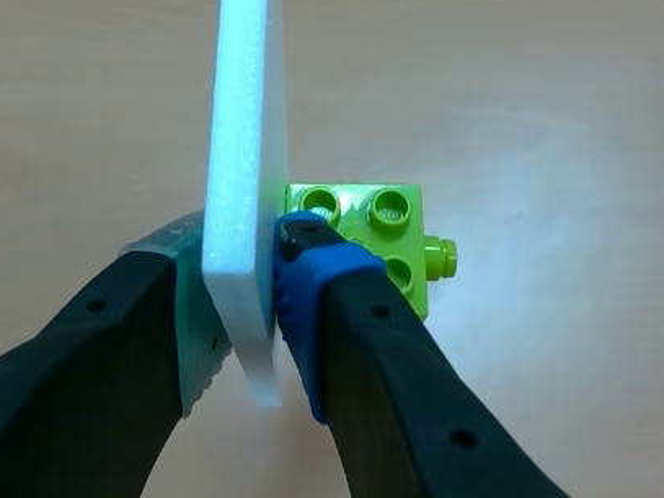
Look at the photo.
(1) Estimate how far from the lens the white leaf card at (248,77) is.
A) 8.7 cm
B) 6.0 cm
Solution: A)
(2) Estimate how far from the lens the surface at (103,391) is.
A) 5.4 cm
B) 8.3 cm
Solution: B)
(3) Estimate how far from the lens the surface at (544,201) is.
A) 17.2 cm
B) 24.4 cm
C) 8.6 cm
D) 12.2 cm
Solution: B)
(4) Estimate how far from the lens the surface at (553,209) is.
A) 51.7 cm
B) 24.2 cm
Solution: B)
(5) Estimate how far from the lens the surface at (633,136) is.
A) 36.4 cm
B) 25.5 cm
Solution: B)
(6) Estimate how far from the lens the surface at (146,48) is.
A) 28.8 cm
B) 10.5 cm
C) 47.7 cm
D) 17.4 cm
Solution: A)
(7) Work out how far the surface at (403,314) is from the camera's viewpoint.
A) 4.9 cm
B) 8.8 cm
Solution: B)
(8) How far is the surface at (447,95) from where the picture was taken?
A) 14.6 cm
B) 26.8 cm
Solution: B)
